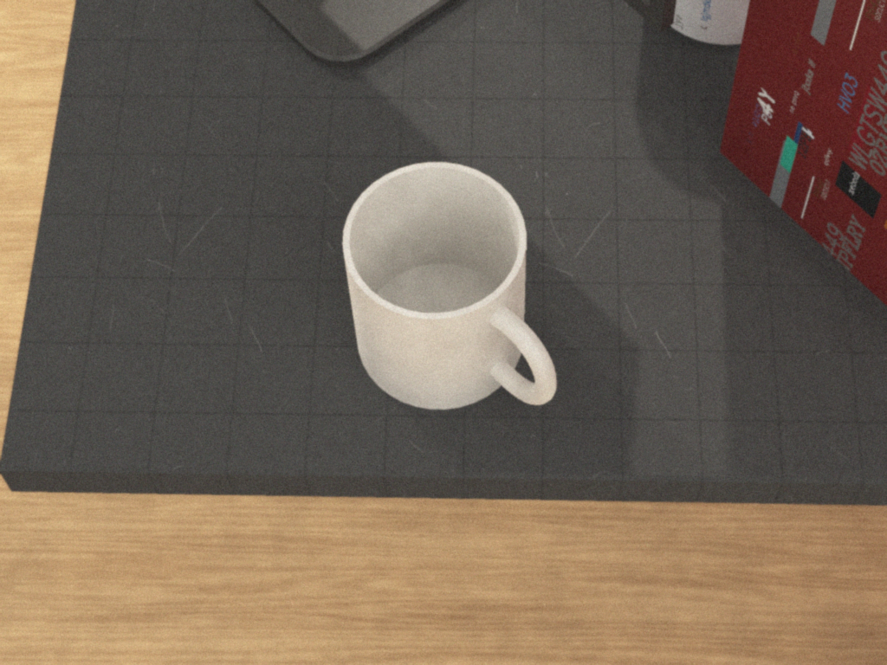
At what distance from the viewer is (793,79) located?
81.9 centimetres

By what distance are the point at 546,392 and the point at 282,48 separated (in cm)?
28.1

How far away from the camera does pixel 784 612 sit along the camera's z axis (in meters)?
1.45

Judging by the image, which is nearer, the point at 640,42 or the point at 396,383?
the point at 396,383

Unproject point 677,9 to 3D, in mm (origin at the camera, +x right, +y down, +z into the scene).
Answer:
(126, -174, 937)

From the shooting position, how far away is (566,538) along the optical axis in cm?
148.6

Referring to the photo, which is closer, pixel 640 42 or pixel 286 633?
pixel 640 42

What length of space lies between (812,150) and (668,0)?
0.12 metres

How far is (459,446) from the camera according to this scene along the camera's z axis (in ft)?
2.77

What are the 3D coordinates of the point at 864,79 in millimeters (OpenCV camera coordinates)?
(187, -112, 771)

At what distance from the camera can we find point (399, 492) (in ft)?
2.80

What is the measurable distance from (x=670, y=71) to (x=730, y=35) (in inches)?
1.46

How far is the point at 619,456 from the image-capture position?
83.8 centimetres

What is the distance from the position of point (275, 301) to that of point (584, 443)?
0.571ft

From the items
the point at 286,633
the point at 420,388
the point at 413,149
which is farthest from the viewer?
the point at 286,633

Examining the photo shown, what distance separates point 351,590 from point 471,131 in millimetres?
636

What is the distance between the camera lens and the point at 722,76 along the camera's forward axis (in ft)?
3.09

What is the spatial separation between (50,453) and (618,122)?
34.3cm

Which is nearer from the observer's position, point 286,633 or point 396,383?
point 396,383

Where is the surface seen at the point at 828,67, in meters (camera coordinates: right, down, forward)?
(0.175, -0.120, 0.789)

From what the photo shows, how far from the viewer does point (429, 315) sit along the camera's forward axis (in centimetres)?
77.2

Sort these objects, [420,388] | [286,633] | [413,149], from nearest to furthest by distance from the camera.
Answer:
[420,388]
[413,149]
[286,633]

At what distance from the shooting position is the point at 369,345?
2.716 ft
